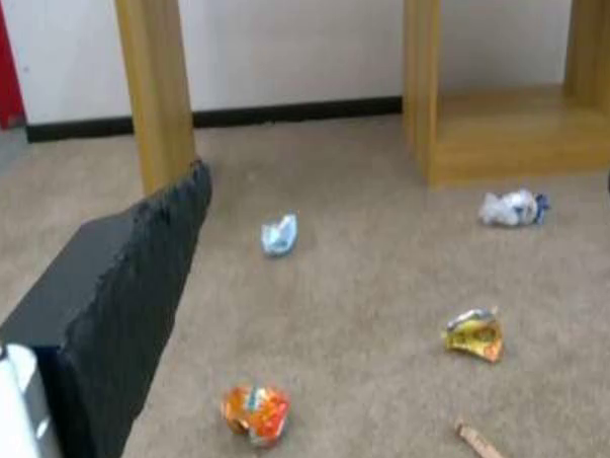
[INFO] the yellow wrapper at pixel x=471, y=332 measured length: 9.0 centimeters
